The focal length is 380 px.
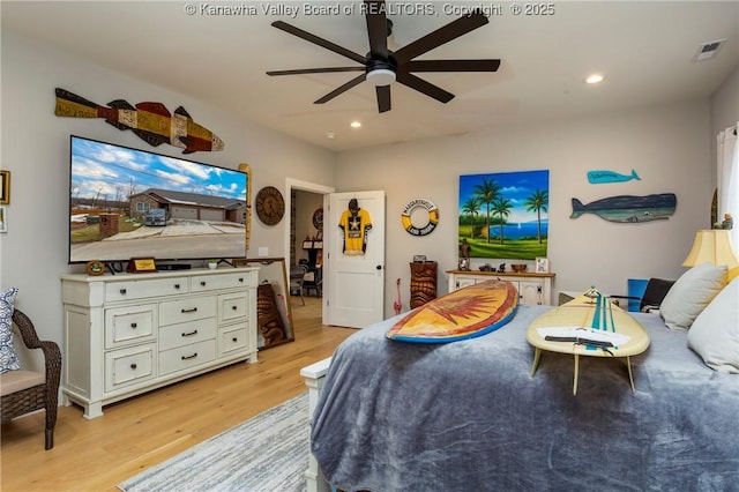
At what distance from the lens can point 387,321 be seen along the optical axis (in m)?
2.01

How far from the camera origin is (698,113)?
3.70 metres

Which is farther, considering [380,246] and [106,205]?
[380,246]

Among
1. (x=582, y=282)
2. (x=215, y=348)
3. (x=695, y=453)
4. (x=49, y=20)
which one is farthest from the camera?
(x=582, y=282)

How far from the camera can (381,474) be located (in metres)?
1.55

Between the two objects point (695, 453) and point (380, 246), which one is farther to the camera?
point (380, 246)

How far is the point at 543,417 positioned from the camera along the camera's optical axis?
4.38ft

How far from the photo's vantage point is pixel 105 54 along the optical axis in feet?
9.50

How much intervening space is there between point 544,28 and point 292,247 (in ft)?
26.1

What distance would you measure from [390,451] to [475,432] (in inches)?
14.0

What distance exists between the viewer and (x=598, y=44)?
8.81ft

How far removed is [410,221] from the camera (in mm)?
5258

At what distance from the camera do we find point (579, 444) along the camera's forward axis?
4.25 feet

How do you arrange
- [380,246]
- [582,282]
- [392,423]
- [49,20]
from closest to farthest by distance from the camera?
[392,423] → [49,20] → [582,282] → [380,246]

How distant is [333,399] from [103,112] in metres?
3.00

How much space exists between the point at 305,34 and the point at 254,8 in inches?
22.3

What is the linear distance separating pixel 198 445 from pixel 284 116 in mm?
3254

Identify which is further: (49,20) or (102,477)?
(49,20)

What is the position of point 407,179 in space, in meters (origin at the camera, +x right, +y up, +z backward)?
(0.52, 0.91, -5.29)

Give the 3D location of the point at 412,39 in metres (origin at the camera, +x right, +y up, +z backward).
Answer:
(0.30, 1.43, -2.66)

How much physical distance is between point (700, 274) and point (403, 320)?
58.2 inches

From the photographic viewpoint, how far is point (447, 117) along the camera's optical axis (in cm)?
427

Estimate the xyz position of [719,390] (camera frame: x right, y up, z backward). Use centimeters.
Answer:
(110, -45, -120)
